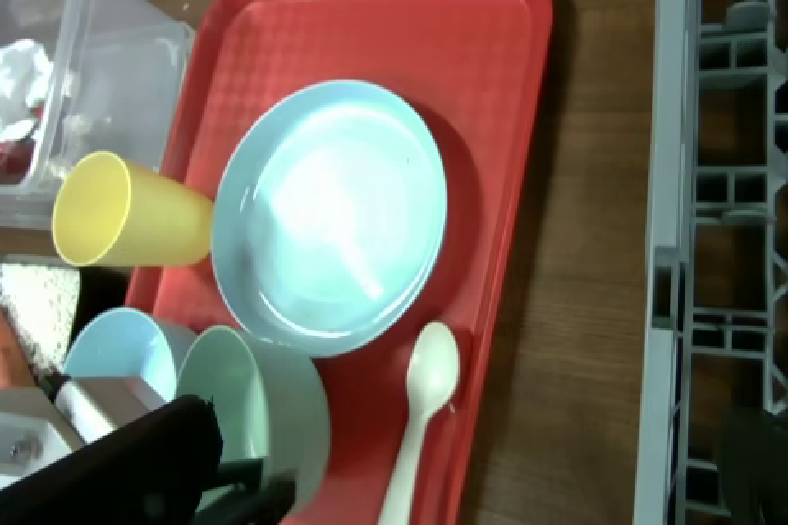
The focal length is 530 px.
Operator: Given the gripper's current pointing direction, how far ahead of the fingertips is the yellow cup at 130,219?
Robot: 9.0 in
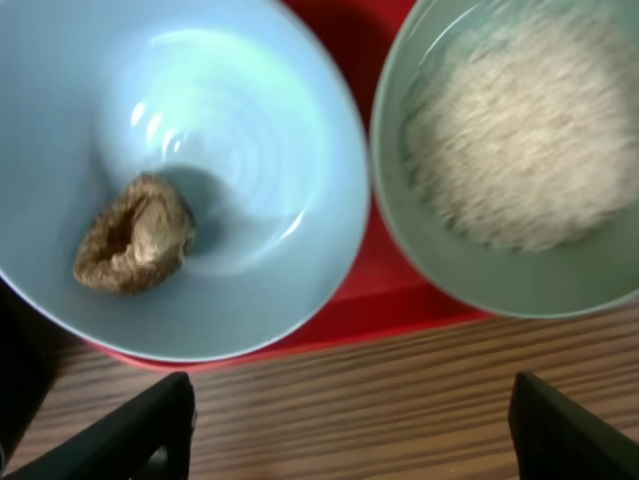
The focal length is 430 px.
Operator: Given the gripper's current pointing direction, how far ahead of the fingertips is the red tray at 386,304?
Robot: 3.5 in
